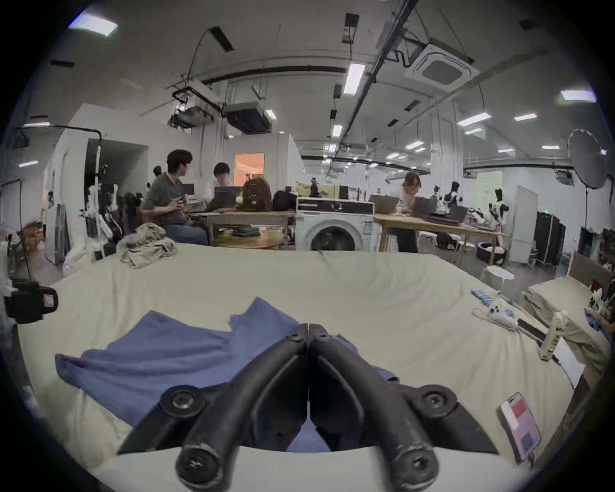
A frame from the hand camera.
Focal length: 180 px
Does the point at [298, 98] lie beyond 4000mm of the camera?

Yes.

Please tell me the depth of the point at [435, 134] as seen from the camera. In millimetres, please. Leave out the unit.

4564

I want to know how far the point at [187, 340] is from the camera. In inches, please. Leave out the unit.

11.2

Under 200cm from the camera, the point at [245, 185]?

Yes.

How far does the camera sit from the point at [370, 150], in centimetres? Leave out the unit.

740.0

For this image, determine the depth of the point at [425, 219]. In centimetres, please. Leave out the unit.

140.8

